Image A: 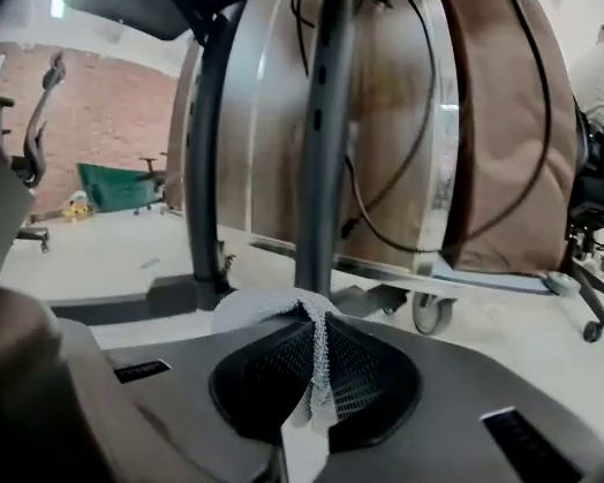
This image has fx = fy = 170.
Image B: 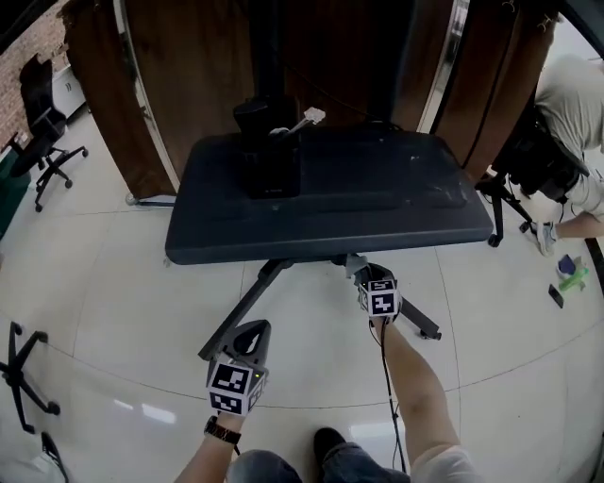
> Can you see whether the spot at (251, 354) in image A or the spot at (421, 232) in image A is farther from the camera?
spot at (421, 232) in image A
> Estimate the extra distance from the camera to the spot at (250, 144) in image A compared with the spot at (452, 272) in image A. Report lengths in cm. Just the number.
12.6
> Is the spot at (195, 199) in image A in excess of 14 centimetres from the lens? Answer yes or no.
yes
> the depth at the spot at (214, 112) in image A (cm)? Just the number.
22.1
